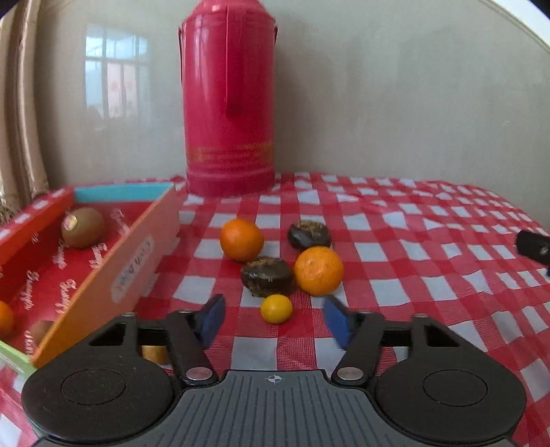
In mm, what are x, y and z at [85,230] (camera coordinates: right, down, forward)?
(-218, -8, 236)

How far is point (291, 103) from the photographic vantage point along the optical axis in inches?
17.80

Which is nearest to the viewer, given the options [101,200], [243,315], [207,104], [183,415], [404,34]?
[183,415]

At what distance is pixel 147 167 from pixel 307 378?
0.57 metres

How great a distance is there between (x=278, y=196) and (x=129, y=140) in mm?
379

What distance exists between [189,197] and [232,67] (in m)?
0.21

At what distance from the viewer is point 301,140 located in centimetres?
48.8

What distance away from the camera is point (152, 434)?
0.04m

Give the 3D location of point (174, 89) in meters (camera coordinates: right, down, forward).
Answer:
(-0.206, -0.303, 0.432)

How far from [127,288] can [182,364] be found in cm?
14.2

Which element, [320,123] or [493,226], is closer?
[493,226]

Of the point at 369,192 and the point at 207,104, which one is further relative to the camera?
the point at 369,192

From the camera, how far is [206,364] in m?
0.07

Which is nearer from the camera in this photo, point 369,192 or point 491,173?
point 369,192

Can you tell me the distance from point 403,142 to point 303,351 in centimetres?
49.9

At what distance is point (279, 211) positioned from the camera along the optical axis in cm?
34.2

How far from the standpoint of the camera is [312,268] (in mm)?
194

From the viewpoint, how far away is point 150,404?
0.04 meters

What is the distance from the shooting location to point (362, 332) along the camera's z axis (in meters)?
0.08

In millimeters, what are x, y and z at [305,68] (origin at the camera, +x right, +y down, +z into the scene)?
(59, -327, 417)

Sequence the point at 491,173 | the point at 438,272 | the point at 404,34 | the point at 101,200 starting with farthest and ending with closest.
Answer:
the point at 491,173, the point at 404,34, the point at 101,200, the point at 438,272

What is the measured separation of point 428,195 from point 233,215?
0.36 meters

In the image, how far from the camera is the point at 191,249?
266 millimetres
